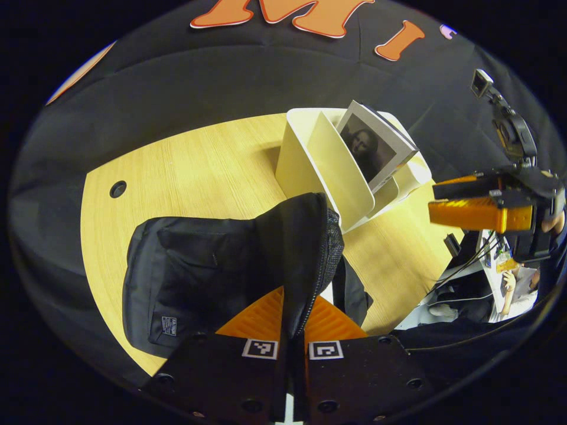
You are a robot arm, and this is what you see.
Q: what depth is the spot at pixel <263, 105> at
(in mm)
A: around 541mm
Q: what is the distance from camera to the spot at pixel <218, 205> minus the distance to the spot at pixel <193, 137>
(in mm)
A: around -89mm
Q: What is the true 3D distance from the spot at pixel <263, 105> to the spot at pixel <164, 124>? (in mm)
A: around 325mm
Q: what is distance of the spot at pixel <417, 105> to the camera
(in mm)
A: around 660mm
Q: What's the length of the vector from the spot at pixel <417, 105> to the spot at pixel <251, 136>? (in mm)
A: around 905mm
